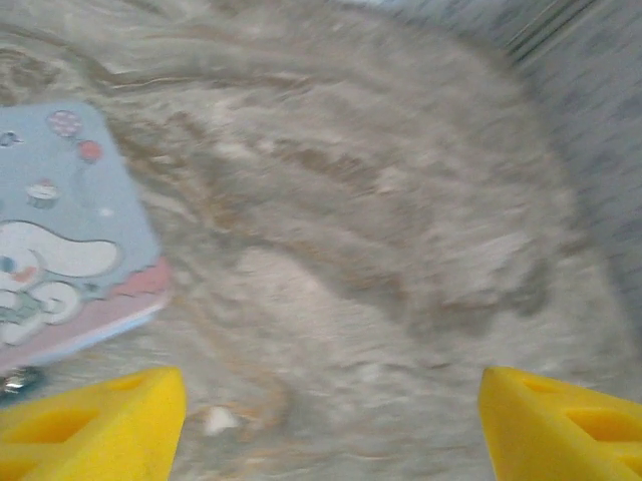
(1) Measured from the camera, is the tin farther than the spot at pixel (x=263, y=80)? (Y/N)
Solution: N.
